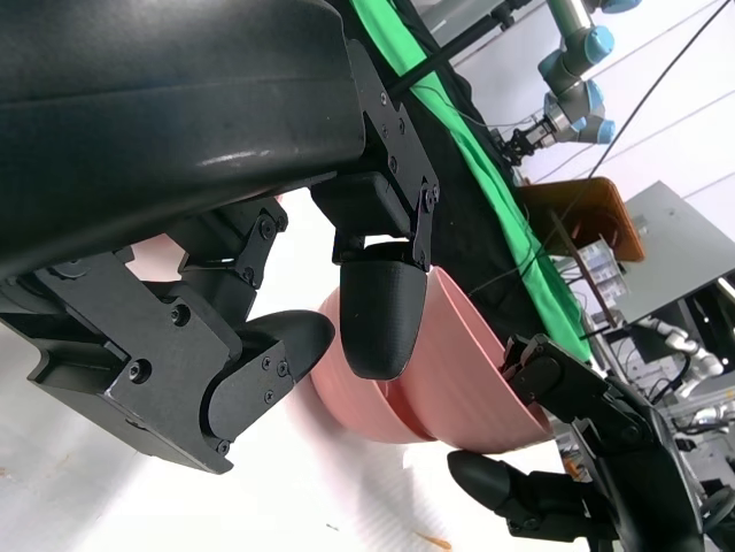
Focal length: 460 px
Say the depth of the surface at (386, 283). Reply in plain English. The distance from the camera to the surface at (386, 283) comes out to 13.7 centimeters.
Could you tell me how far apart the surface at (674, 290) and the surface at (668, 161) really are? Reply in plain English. The surface at (668, 161) lies at a distance from the surface at (674, 290) of about 103.9 centimeters.
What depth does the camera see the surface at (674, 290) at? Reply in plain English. The surface at (674, 290) appears at a camera distance of 130.8 centimeters.
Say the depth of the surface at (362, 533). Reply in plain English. The surface at (362, 533) has a depth from the camera of 25.9 centimeters.
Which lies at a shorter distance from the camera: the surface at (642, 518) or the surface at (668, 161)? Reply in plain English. Of the two, the surface at (642, 518) and the surface at (668, 161), the one nearest the camera is the surface at (642, 518).
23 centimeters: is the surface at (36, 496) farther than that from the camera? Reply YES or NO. NO
